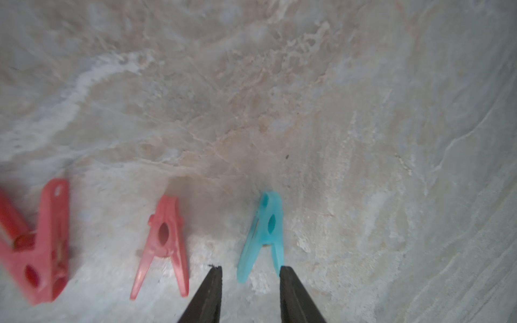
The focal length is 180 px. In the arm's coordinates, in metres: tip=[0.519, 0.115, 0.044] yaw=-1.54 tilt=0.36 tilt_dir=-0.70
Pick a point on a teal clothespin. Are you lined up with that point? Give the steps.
Teal clothespin: at (264, 229)
Going straight down, the gripper lands at: (247, 255)
Offset right in the image ≈ 0.009 m
Offset up in the image ≈ 0.016 m
Image right, in the arm's axes = (cos(yaw), sin(yaw)) = (cos(-1.54), sin(-1.54)) = (0.031, -1.000)
Image up, in the arm's axes = (-sin(yaw), cos(yaw)) = (1.000, 0.031)
Move = offset right * image right + offset up * image up = 0.009 * (0.031, -1.000) + 0.016 * (1.000, 0.031) = (0.016, -0.009) m
Target = tip + move = (0.519, 0.115) + (0.016, -0.009) = (0.535, 0.106) m
Distance to move = sqrt(0.016^2 + (-0.009)^2) = 0.018 m
Lined up (within 0.02 m)? 0.018 < 0.02, so yes
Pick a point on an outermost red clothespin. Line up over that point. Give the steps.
Outermost red clothespin: at (42, 246)
Going straight down, the gripper lands at: (247, 255)
Offset right in the image ≈ -0.094 m
Offset up in the image ≈ 0.020 m
Image right, in the arm's axes = (cos(yaw), sin(yaw)) = (cos(-1.54), sin(-1.54)) = (0.031, -1.000)
Image up, in the arm's axes = (-sin(yaw), cos(yaw)) = (1.000, 0.031)
Move = offset right * image right + offset up * image up = -0.094 * (0.031, -1.000) + 0.020 * (1.000, 0.031) = (0.017, 0.095) m
Target = tip + move = (0.519, 0.115) + (0.017, 0.095) = (0.536, 0.210) m
Distance to move = sqrt(0.017^2 + 0.095^2) = 0.097 m
Lined up before moving (within 0.02 m)? 0.097 >= 0.02, so no
